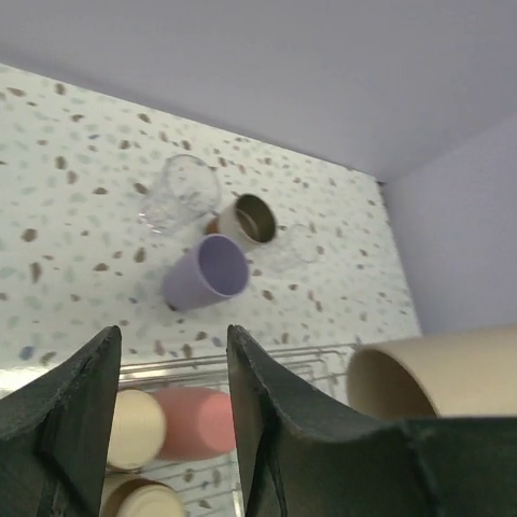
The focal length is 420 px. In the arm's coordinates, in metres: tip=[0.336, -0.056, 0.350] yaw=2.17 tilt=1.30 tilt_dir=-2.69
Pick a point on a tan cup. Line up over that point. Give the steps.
Tan cup: at (477, 372)
Spot straight below the gripper: (23, 407)
Error right in the picture ≈ 0.158 m
Error up in the picture ≈ -0.004 m
Picture right, in the arm's axes = (cos(yaw), sin(yaw)) = (cos(2.17), sin(2.17)) = (-0.564, 0.826)
Picture up, in the arm's axes = (-sin(yaw), cos(yaw)) = (-0.826, -0.564)
Move = error right * picture right + error up * picture up = 0.158 * (-0.564, 0.826) + (-0.004) * (-0.826, -0.564) = (-0.086, 0.133) m
New position = tip + move = (0.336, -0.056) + (-0.086, 0.133) = (0.250, 0.077) m
Length of the move = sqrt((-0.086)^2 + 0.133^2) = 0.158 m
Lined up to begin with (within 0.02 m)? 0.158 >= 0.02, so no
